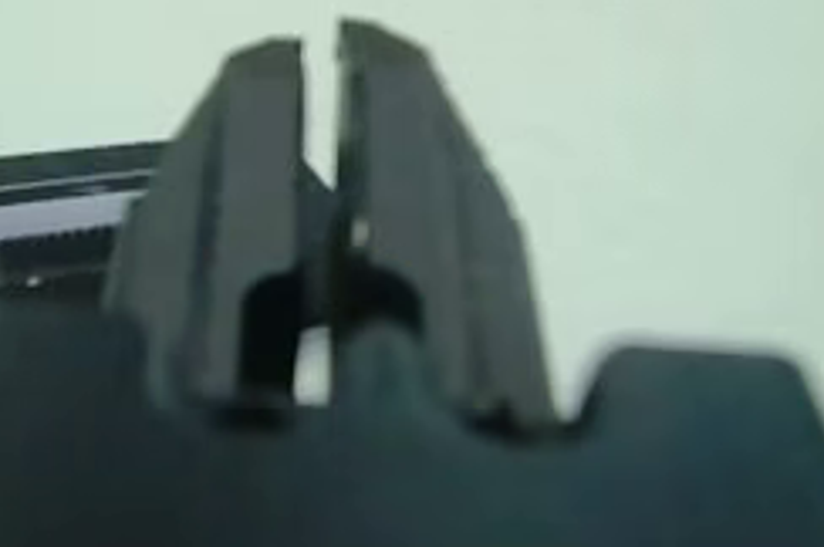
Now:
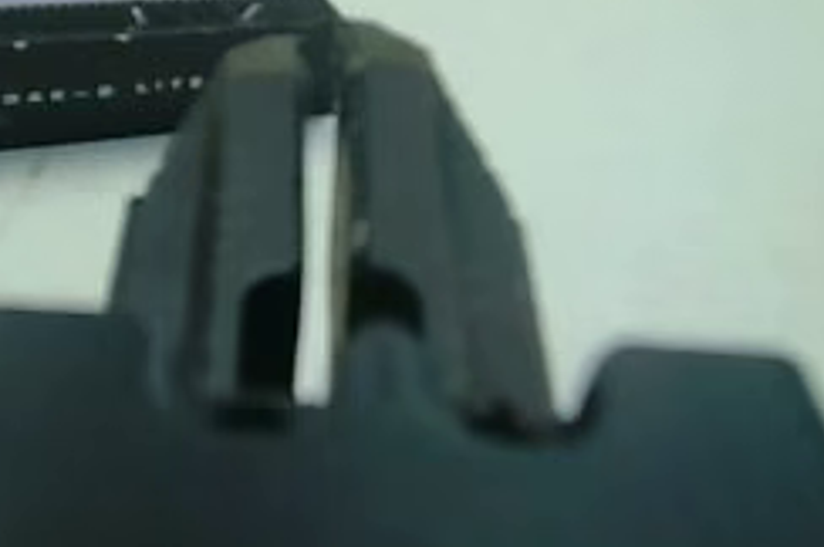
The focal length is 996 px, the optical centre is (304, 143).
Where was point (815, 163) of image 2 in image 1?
out of view
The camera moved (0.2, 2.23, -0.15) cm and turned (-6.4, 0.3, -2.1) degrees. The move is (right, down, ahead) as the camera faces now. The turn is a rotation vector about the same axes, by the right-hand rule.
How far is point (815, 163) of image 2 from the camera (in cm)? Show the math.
In image 1: out of view, so can't triangulate
Depth by eye ≈ 24.8 cm
